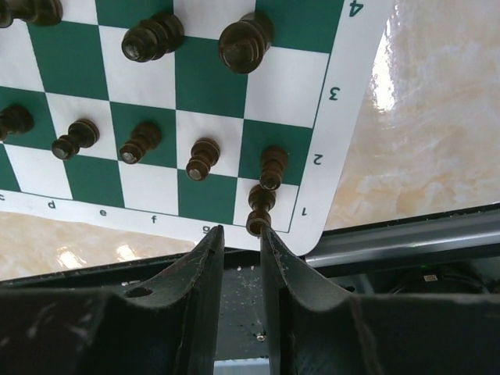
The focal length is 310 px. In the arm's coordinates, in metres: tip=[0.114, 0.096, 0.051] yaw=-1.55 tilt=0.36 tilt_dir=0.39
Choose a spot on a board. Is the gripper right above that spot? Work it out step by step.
Board: at (66, 70)
Spot straight below the gripper: (250, 196)
Error right in the image ≈ -0.100 m
Error up in the image ≈ 0.064 m
Image right, in the arm's axes = (cos(yaw), sin(yaw)) = (cos(-1.55), sin(-1.55)) = (0.021, -1.000)
Image up, in the arm's axes = (-sin(yaw), cos(yaw)) = (1.000, 0.021)
Move = error right · image right + error up · image up = -0.100 · (0.021, -1.000) + 0.064 · (1.000, 0.021) = (0.062, 0.101) m
New position = tip + move = (0.114, 0.096) + (0.062, 0.101) = (0.176, 0.197) m
Length of the move = √(0.062² + 0.101²) = 0.119 m
Lined up (within 0.02 m)? 0.119 ≥ 0.02, so no
